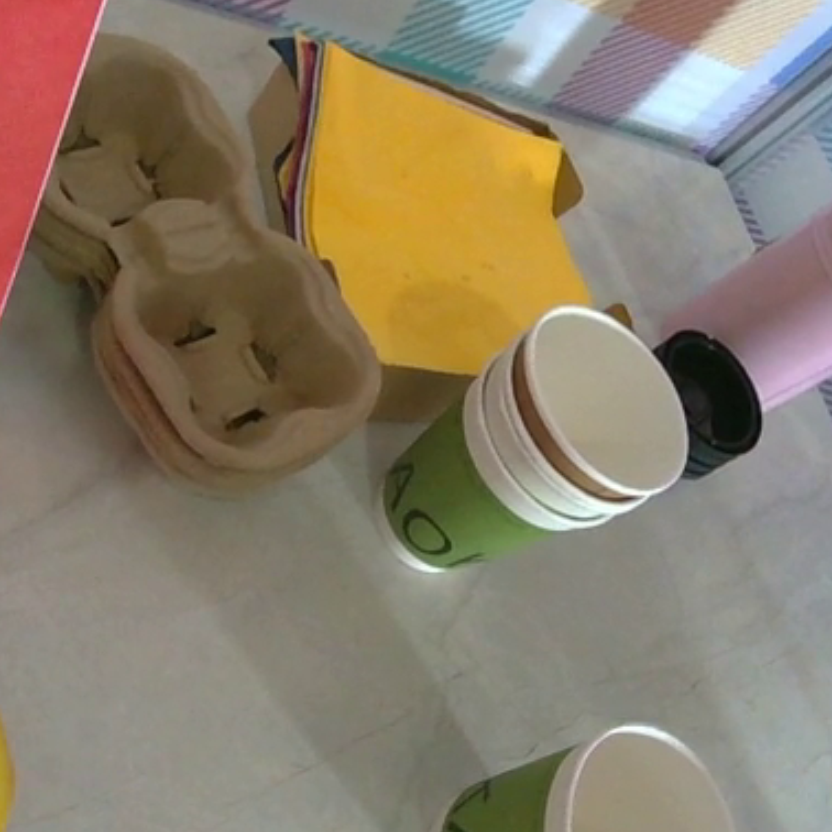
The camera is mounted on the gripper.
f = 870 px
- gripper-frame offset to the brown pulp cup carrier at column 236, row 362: Left by 8.3 centimetres; down by 7.8 centimetres; forward by 30.2 centimetres
